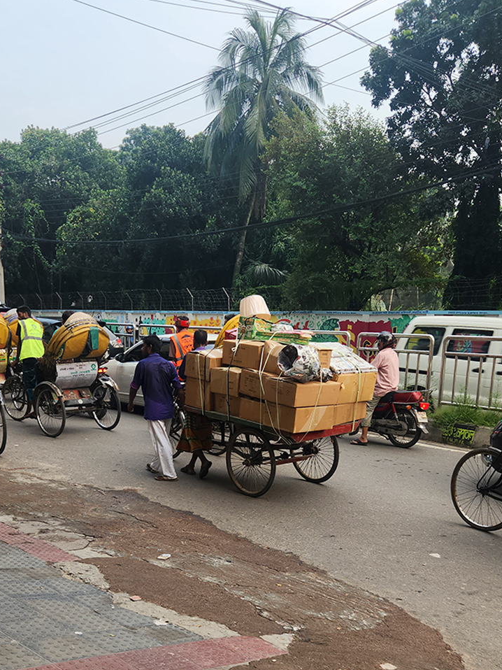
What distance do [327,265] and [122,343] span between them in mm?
10045

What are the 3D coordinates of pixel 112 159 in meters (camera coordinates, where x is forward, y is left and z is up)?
(48.62, 10.19, 12.98)

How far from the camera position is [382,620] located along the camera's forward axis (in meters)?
3.95

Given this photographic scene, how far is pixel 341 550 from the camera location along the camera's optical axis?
5.17m

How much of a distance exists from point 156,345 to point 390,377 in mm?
3793

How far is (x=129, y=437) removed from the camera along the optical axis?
32.3 ft

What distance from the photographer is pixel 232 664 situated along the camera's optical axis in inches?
126

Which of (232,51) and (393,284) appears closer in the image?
(393,284)

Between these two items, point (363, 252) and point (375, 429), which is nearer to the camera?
point (375, 429)

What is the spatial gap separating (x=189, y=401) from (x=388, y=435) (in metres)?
3.81

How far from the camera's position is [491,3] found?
1985cm

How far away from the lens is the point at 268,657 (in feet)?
10.9

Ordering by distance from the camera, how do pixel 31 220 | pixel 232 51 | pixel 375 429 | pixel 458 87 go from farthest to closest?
pixel 31 220, pixel 232 51, pixel 458 87, pixel 375 429

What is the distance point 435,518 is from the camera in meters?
6.12

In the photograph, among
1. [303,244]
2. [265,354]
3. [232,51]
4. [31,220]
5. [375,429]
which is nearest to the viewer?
[265,354]

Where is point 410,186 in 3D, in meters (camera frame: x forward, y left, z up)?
(23.19, -5.63, 5.26)

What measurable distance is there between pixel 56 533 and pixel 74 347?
486cm

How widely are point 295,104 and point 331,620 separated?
3061cm

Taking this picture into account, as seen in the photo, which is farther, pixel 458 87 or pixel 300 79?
pixel 300 79

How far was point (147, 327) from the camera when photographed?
16.4m

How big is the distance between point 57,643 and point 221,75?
103 ft

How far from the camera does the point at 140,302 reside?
35920 mm

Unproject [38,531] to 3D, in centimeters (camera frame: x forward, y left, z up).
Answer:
(525, 169, -157)
